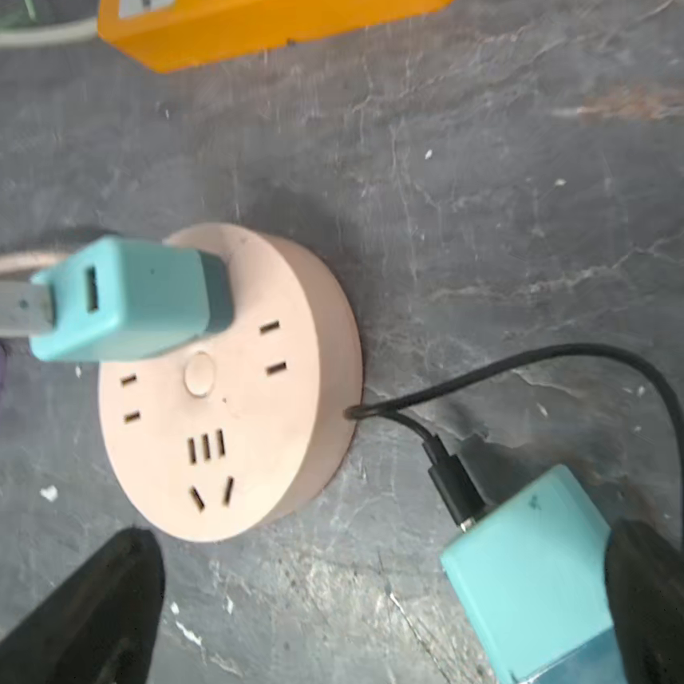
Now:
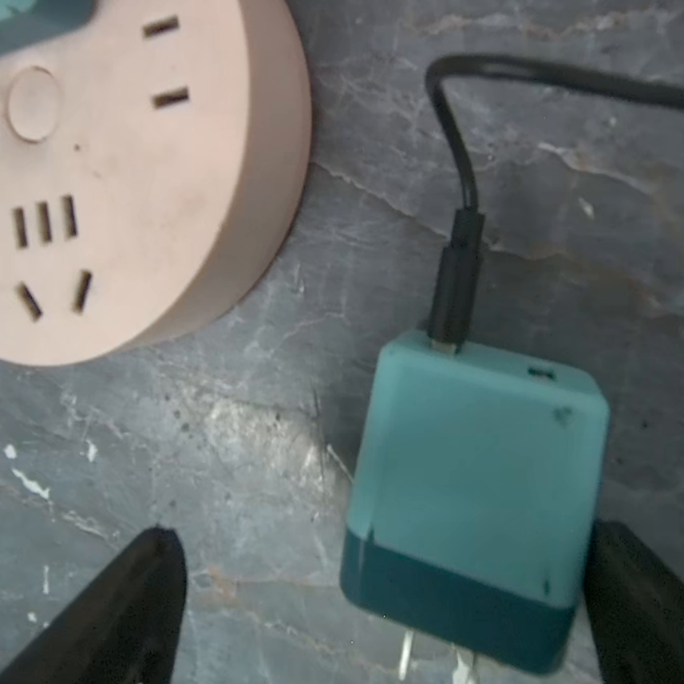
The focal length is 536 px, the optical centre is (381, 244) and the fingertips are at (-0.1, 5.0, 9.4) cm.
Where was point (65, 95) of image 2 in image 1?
[217, 368]
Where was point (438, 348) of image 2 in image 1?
[468, 529]
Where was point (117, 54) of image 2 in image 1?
[246, 343]
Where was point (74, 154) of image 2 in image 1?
[222, 404]
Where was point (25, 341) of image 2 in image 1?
[194, 526]
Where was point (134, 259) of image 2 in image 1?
[258, 469]
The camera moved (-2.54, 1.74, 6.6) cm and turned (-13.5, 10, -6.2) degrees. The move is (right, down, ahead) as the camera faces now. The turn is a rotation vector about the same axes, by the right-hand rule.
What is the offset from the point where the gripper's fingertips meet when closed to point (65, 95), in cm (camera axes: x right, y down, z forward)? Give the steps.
Same point in image 1: (217, 368)
Lens distortion: small, but non-square pixels can throw off triangulation
Depth by eye ≈ 10.7 cm
Right of the camera ≈ -6.3 cm
Down from the camera ≈ -2.8 cm
From the fingertips = (right, down, depth) - fingertips = (-6.3, -2.8, 10.7) - (-0.1, 5.0, 9.4) = (-6.2, -7.8, 1.3) cm
Is that point where the fingertips would close? no
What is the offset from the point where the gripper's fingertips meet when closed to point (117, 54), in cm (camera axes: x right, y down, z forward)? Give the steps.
Same point in image 1: (246, 343)
Lens distortion: small, but non-square pixels can throw off triangulation
Depth by eye ≈ 10.3 cm
Right of the camera ≈ -5.1 cm
Down from the camera ≈ -3.4 cm
From the fingertips = (right, down, depth) - fingertips = (-5.1, -3.4, 10.3) - (-0.1, 5.0, 9.4) = (-5.0, -8.4, 0.9) cm
Is that point where the fingertips would close? no
